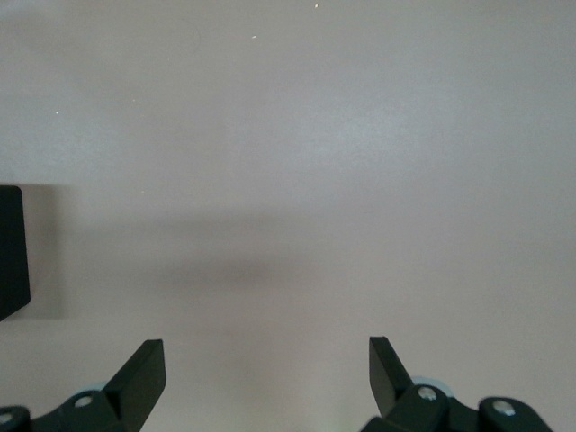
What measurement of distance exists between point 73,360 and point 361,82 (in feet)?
2.437

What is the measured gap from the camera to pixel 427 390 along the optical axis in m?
0.104

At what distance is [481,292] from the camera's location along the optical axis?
62.0cm

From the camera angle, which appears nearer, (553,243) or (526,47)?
(526,47)

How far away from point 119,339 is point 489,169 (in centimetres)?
73.9

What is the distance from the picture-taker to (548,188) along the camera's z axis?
58.9 centimetres

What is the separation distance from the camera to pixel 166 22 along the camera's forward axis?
1.881 ft

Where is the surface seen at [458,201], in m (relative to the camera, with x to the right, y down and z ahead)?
(0.290, -0.028, 0.599)

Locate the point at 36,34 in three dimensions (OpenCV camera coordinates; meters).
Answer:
(-0.429, -0.309, 0.584)

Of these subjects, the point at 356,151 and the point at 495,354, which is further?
the point at 495,354

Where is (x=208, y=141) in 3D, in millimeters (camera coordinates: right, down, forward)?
(-141, -130, 599)

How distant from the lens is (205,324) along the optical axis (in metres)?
0.649

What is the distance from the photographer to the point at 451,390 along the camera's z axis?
0.649 meters

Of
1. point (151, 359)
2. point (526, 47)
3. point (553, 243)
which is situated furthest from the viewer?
point (553, 243)

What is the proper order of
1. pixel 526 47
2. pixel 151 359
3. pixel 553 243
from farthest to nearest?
1. pixel 553 243
2. pixel 526 47
3. pixel 151 359

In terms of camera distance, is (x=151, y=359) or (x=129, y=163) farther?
(x=129, y=163)

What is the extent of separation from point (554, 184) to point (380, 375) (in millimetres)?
628

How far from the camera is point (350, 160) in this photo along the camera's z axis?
59.5 cm

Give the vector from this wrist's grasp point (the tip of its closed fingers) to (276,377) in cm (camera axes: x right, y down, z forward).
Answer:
(-1.5, 24.5, 49.7)

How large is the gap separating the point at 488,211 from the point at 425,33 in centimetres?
31.7

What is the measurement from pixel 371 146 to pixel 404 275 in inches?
9.33

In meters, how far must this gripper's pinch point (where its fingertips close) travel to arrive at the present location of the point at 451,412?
0.086

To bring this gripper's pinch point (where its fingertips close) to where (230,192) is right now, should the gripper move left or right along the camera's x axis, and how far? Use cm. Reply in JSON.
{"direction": "left", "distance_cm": 9.3}

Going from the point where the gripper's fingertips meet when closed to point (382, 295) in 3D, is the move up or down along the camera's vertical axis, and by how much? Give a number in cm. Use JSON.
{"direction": "down", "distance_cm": 8.1}

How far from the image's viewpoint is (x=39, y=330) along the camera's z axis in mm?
663

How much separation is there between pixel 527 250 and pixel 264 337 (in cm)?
49.6

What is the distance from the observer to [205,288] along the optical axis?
63.9 centimetres
